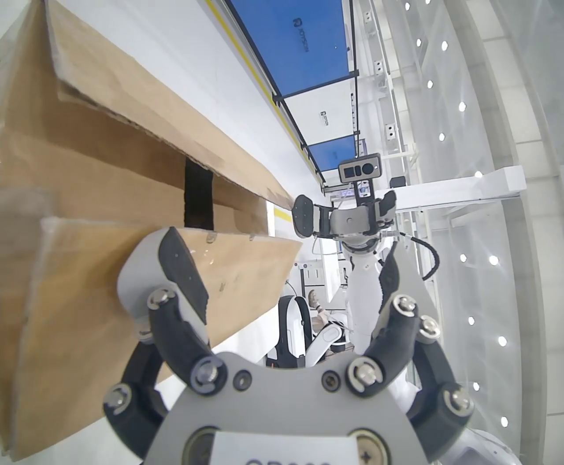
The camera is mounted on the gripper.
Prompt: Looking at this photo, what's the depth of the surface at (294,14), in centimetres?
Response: It's 184.8cm away.

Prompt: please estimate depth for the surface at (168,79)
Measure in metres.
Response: 1.209m from the camera.

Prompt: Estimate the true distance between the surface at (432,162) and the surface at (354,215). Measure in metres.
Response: It comes to 7.671m.

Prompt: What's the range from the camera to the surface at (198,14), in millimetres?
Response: Roughly 1486mm from the viewpoint.

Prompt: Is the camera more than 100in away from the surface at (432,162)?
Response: Yes.

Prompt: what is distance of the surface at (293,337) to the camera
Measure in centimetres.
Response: 184.7cm.

